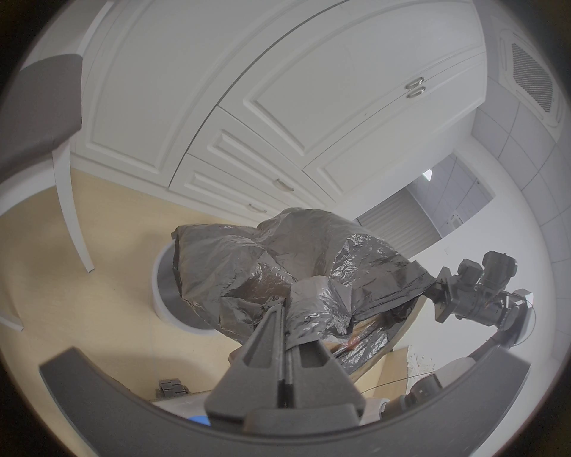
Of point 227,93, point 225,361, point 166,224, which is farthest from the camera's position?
point 166,224

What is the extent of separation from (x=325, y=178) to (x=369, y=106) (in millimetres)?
361

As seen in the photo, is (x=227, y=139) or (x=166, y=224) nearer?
(x=227, y=139)

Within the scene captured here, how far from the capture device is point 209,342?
403 mm

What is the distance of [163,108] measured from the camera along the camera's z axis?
0.907 feet

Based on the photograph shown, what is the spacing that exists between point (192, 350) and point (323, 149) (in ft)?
2.743

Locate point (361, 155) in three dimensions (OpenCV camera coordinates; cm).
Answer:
(34.8, -33.5, 61.5)

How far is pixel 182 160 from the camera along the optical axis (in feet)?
1.415

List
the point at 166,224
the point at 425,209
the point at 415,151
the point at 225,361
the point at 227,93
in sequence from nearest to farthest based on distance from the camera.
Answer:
the point at 227,93
the point at 225,361
the point at 166,224
the point at 415,151
the point at 425,209

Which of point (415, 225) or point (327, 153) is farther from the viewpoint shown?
point (415, 225)

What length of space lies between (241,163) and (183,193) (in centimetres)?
26.9

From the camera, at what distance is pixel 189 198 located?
58.0 centimetres

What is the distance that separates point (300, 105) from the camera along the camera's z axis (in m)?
0.391

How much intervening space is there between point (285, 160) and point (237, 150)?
0.183m

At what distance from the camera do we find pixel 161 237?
471mm

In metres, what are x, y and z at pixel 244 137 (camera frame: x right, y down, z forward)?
(-0.128, -0.291, 0.438)

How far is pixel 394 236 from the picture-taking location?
4.721 m

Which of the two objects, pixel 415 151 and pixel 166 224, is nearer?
pixel 166 224

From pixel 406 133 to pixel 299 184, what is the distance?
58.7 cm

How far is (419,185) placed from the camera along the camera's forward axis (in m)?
3.747

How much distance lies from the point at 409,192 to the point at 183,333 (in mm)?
6697

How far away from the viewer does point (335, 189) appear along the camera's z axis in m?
0.788

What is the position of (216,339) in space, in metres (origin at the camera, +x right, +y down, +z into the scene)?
(-0.231, 0.376, 0.429)
